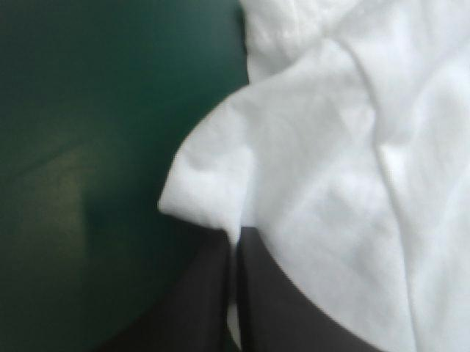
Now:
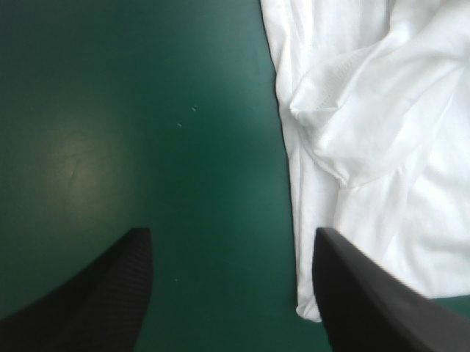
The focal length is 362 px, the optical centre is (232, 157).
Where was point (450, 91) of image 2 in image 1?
out of view
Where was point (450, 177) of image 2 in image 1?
out of view
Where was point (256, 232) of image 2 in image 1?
out of view
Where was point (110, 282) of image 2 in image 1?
on the gripper
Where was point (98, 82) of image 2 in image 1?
out of view
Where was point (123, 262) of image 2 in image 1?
on the gripper
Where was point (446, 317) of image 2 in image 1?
on the gripper
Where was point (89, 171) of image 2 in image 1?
out of view
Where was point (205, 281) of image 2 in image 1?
out of view
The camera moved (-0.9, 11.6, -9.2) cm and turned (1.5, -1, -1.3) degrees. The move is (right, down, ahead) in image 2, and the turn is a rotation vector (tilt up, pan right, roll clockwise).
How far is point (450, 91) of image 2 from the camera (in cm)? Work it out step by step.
In image 1: out of view, so can't triangulate
Estimated depth ≈ 22.8 cm
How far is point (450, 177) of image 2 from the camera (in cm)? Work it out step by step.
In image 1: out of view, so can't triangulate
Estimated depth ≈ 23.8 cm
